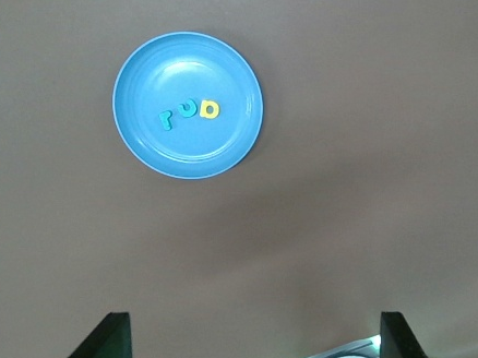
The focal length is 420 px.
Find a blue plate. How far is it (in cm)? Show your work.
Location: (151, 140)
Edges: (134, 51), (242, 159)
Size in pixels = √((242 - 134)² + (159 - 51)²) = 153 px
Actual size ≈ 19.9 cm
Depth = focal length · actual size / size in pixels = 420 · 19.9 / 153 = 54.6 cm
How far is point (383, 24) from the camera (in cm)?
57.9
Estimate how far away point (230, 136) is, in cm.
59.5
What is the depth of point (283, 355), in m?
0.711
